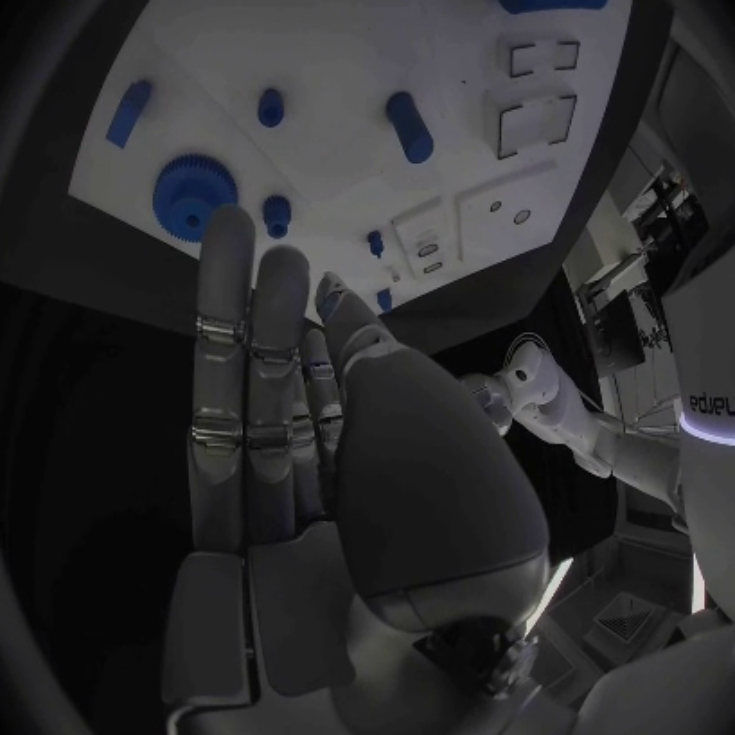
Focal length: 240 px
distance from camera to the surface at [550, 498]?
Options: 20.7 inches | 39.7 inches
39.7 inches
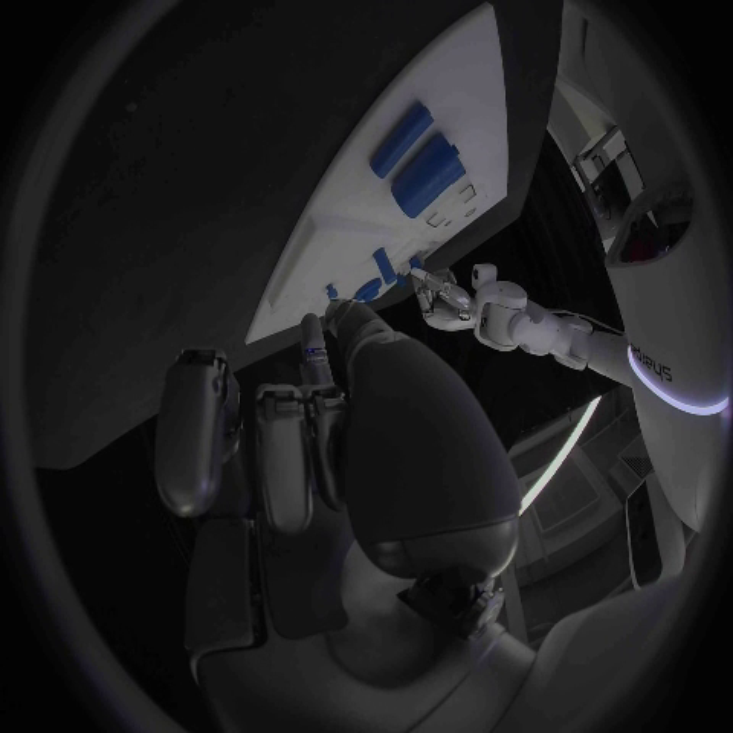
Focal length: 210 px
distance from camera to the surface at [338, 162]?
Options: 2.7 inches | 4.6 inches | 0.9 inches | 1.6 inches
4.6 inches
